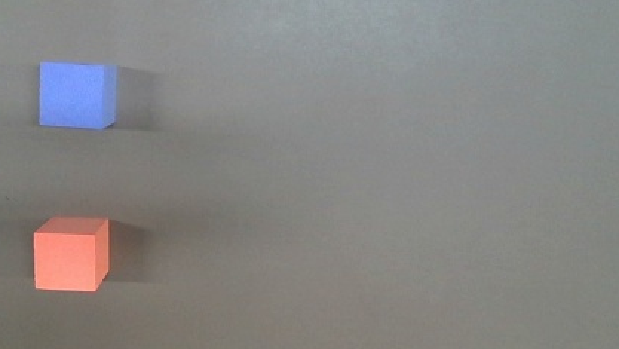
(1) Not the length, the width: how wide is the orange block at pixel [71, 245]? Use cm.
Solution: 7.4 cm.
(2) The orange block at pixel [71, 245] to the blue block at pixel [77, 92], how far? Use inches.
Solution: 6.0 in.
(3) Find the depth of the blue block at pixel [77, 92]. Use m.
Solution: 0.544 m.
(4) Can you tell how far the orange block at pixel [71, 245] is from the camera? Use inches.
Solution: 22.6 in.
